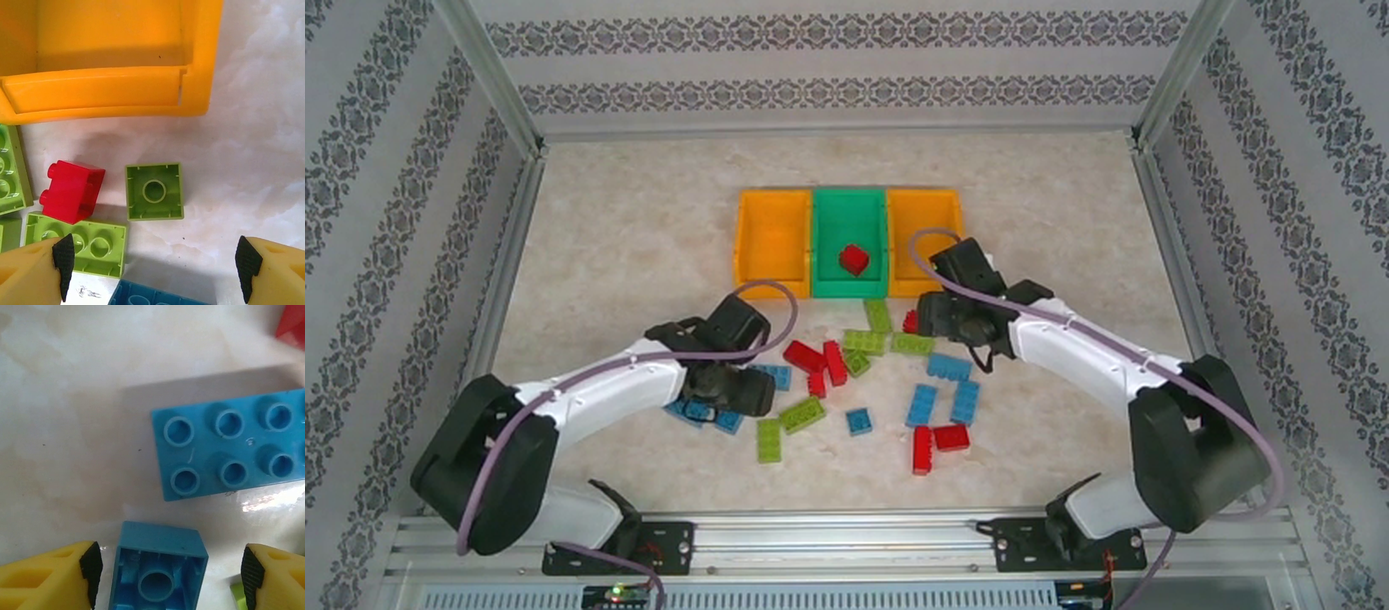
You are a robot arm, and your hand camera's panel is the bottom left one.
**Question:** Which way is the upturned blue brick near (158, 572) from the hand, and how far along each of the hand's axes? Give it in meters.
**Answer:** The move is 0.004 metres to the left, 0.002 metres down and 0.006 metres back.

